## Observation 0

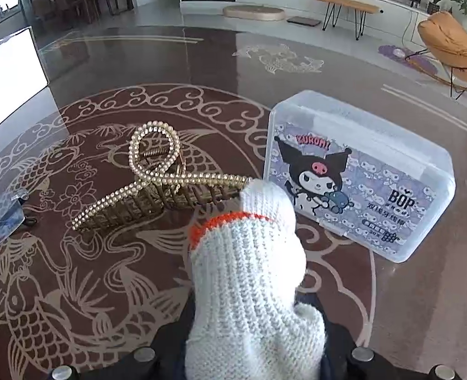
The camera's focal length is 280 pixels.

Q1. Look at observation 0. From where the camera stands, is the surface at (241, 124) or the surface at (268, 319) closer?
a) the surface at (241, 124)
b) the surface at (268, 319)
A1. b

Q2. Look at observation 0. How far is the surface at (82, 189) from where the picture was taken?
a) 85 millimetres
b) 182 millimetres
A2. b

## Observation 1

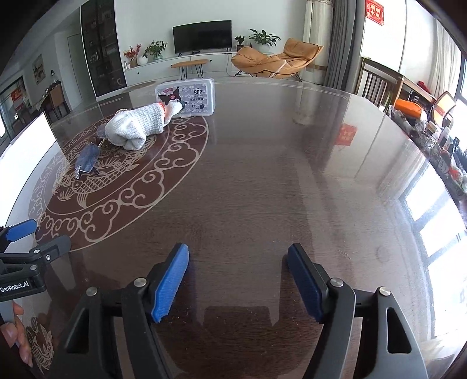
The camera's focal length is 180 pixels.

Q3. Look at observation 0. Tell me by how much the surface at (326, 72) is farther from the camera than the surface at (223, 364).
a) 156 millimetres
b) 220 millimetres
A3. b

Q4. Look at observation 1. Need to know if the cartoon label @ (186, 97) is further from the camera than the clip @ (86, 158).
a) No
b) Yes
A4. b

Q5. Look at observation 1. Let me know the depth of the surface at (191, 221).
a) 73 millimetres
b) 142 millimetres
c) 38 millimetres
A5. b

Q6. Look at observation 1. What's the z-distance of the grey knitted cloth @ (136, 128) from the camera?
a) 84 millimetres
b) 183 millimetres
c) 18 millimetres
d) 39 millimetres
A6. b

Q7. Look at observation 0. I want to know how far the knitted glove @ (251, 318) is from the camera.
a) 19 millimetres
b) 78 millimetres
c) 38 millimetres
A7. b

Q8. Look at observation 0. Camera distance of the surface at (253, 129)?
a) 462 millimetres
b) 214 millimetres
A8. b

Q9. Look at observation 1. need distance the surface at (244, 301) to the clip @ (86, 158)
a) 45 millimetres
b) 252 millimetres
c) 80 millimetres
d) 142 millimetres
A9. b

